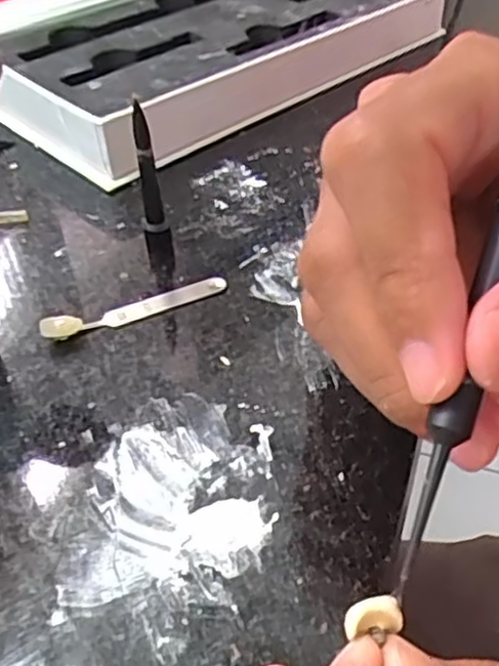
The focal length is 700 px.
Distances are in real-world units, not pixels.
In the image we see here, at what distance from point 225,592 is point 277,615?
0.013 m

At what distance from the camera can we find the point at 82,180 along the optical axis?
0.273 meters

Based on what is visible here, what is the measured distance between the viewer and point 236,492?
0.562 ft

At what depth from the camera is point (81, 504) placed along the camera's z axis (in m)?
0.170

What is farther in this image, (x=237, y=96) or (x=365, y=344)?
(x=237, y=96)

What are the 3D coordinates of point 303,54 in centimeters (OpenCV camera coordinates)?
(2.4, -11.5, 30.5)

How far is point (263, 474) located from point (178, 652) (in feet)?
0.158

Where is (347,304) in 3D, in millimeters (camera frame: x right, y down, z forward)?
(19, -5, 134)

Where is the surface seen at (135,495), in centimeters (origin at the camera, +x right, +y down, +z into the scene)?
(-2.7, 4.0, 17.1)

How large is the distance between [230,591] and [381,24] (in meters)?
0.277

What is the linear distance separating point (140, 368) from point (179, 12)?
19.5 centimetres

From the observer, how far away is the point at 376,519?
0.537ft

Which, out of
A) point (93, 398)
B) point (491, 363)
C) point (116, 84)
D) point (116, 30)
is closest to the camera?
point (491, 363)

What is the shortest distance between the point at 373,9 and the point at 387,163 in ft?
0.827

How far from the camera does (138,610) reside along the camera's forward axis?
150mm

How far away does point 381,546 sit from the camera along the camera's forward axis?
0.158 metres

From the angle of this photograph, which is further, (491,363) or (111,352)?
(111,352)

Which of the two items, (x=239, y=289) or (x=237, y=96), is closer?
(x=239, y=289)

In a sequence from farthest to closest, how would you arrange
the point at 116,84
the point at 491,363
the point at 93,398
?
the point at 116,84, the point at 93,398, the point at 491,363

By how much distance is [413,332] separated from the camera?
120 millimetres

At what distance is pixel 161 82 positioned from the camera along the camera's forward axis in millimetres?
276

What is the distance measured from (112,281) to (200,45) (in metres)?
0.124

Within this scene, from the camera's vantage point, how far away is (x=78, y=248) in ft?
0.795
